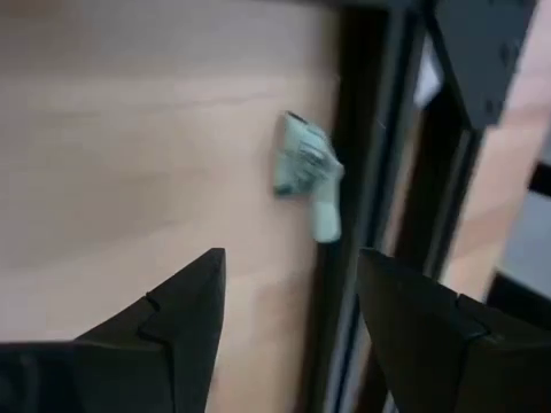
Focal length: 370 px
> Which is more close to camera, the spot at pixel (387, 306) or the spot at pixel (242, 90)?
the spot at pixel (387, 306)
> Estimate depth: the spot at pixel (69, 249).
10.7 cm
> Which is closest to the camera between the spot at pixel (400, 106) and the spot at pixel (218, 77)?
the spot at pixel (218, 77)
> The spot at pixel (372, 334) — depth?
9.8 cm
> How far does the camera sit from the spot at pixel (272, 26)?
11.7 cm
